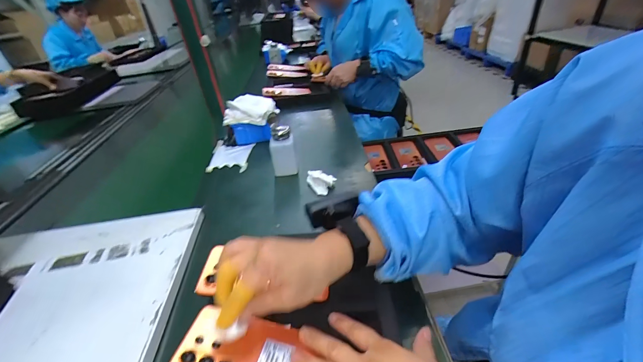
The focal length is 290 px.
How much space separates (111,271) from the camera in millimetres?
445

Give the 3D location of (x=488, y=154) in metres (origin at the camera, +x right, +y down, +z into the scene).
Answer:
(0.168, -0.027, 0.293)

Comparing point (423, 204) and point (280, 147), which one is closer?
point (423, 204)

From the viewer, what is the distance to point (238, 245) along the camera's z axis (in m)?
0.321

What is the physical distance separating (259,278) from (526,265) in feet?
0.771

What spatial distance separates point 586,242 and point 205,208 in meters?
0.552

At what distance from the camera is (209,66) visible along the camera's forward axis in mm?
699

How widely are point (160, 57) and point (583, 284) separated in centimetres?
250.2

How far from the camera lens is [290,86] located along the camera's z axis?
112.4 centimetres

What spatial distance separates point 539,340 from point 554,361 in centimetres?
1.6

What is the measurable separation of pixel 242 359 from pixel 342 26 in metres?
1.129

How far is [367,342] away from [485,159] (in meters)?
0.217

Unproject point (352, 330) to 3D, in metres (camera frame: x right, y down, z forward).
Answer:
(0.033, 0.158, 0.307)

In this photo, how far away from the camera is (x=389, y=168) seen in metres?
0.942

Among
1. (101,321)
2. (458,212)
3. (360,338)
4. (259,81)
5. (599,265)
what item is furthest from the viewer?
(259,81)

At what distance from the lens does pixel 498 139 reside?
0.958ft

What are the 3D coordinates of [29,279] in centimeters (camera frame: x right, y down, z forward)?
(-44.8, 15.2, 44.7)

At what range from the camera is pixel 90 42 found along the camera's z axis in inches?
84.30

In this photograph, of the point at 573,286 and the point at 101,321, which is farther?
the point at 101,321

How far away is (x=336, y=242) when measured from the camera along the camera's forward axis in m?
0.326

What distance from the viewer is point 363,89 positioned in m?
1.211

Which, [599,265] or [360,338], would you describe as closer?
[599,265]

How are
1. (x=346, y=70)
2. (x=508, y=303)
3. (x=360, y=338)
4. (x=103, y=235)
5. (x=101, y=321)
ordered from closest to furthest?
(x=508, y=303) < (x=360, y=338) < (x=101, y=321) < (x=103, y=235) < (x=346, y=70)
